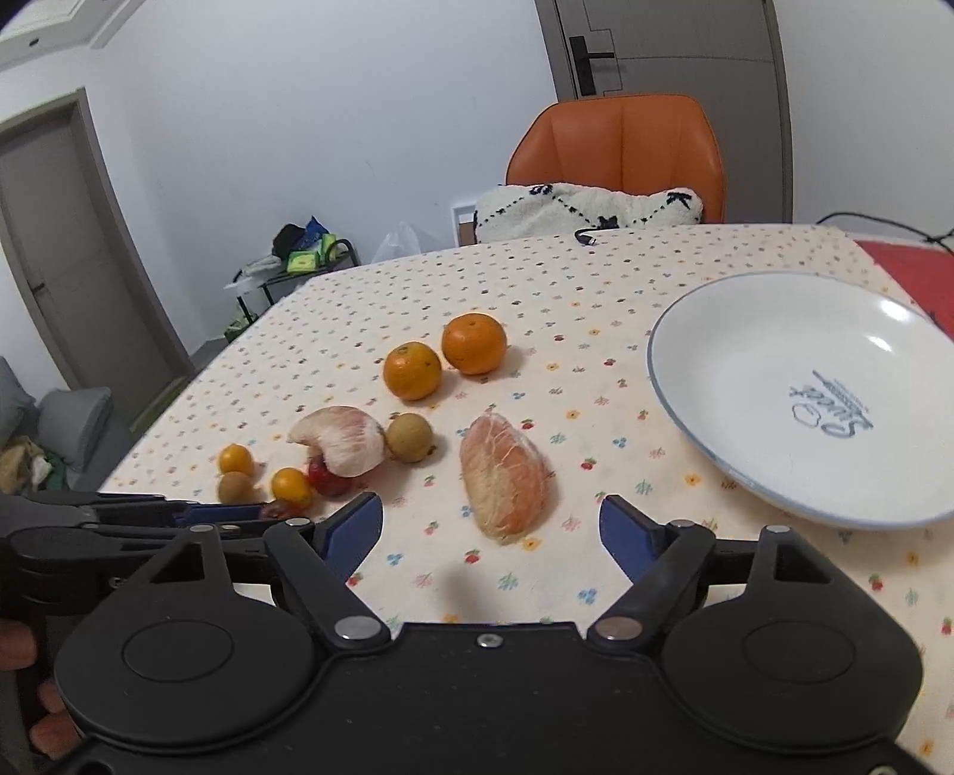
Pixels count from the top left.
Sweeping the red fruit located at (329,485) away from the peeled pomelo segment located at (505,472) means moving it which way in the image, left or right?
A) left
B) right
A
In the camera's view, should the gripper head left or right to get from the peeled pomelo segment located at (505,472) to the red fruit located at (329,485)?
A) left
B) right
A
